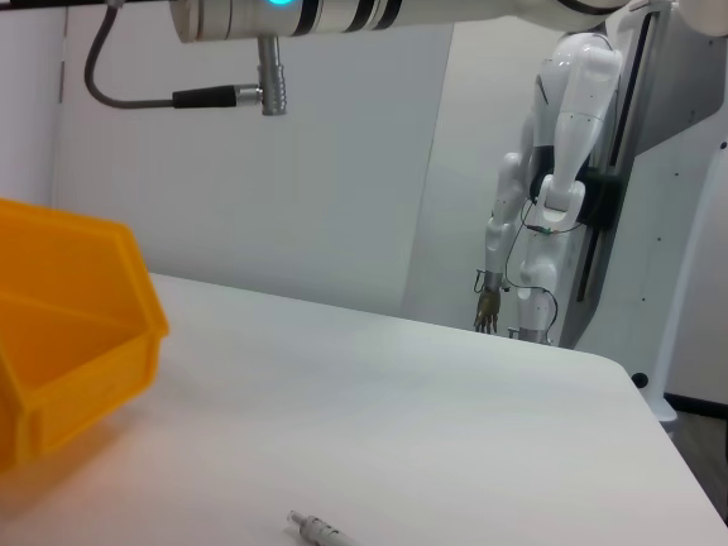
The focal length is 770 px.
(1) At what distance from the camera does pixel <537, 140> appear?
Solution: In this image, the depth of pixel <537, 140> is roughly 203.5 cm.
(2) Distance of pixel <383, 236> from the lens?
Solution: The picture puts pixel <383, 236> at a depth of 81.7 cm.
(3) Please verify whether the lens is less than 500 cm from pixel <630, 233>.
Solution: yes
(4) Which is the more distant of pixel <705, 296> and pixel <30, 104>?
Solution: From the camera's viewpoint, the farther of pixel <705, 296> and pixel <30, 104> is pixel <705, 296>.
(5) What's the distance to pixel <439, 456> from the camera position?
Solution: The depth at pixel <439, 456> is 51.0 cm.
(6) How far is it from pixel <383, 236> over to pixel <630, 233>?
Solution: The straight-line distance between pixel <383, 236> and pixel <630, 233> is 132.5 cm.
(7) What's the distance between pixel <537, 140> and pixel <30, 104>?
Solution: From pixel <537, 140> to pixel <30, 104> it is 150.9 cm.
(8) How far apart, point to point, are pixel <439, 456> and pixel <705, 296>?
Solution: The distance from pixel <439, 456> to pixel <705, 296> is 241.4 cm.
